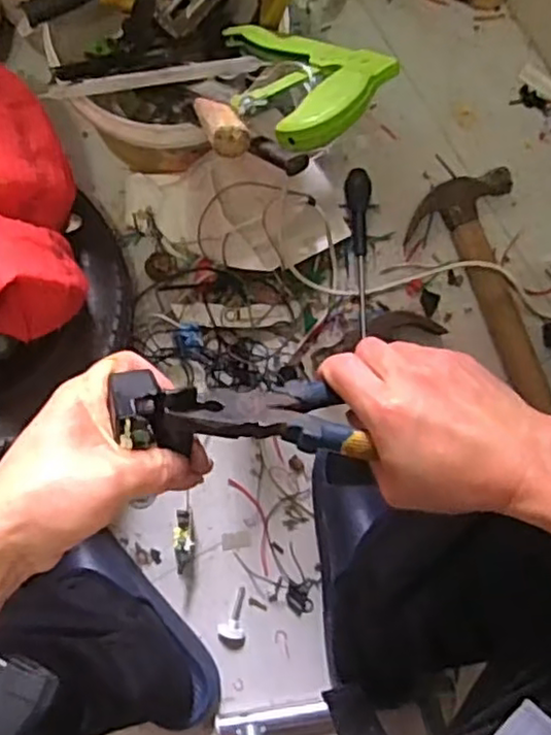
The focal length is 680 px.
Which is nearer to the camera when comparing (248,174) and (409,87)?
(248,174)

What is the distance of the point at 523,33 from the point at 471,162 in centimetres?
16.2

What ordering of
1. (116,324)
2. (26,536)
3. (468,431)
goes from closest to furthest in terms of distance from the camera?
(26,536) → (468,431) → (116,324)

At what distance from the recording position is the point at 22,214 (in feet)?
2.00

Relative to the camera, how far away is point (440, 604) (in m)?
0.56

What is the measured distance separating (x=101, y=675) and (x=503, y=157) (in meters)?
0.68

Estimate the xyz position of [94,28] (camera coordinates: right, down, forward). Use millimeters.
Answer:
(-203, -378, 757)

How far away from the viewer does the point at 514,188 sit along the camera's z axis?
31.56 inches

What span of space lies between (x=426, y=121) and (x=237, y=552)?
21.08 inches

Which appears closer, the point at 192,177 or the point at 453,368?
the point at 453,368

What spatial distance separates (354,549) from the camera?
67.4 cm

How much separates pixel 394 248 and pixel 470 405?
17.10 inches

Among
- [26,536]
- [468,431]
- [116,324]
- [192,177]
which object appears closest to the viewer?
[26,536]

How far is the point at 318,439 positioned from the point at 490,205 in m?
0.52

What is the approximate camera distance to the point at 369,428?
39.3 centimetres

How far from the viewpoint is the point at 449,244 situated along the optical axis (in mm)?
792

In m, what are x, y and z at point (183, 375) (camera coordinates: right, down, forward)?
(-0.101, 0.009, 0.742)

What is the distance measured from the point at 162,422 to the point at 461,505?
17.2cm

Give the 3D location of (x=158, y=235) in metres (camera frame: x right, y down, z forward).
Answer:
(-0.134, -0.148, 0.766)

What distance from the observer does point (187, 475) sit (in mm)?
397

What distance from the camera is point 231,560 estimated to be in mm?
747

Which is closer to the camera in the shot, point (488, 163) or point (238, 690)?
point (238, 690)

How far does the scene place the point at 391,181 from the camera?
2.657 feet
